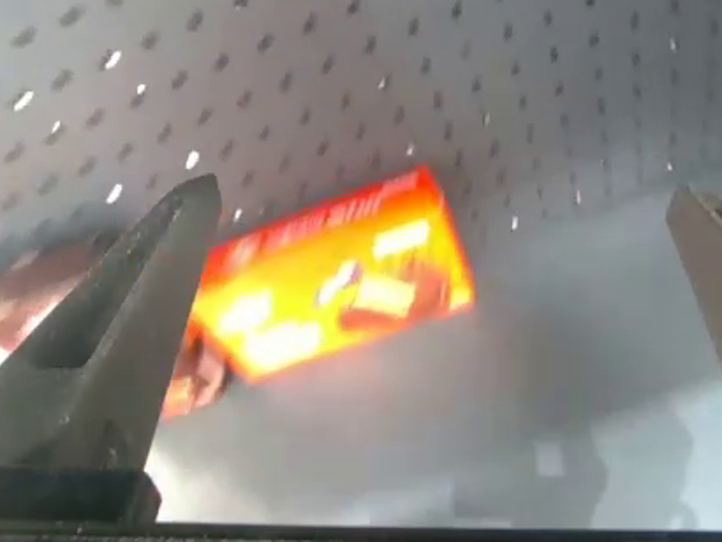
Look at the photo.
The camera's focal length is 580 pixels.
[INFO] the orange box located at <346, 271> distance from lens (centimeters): 35
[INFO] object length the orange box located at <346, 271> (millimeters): 162
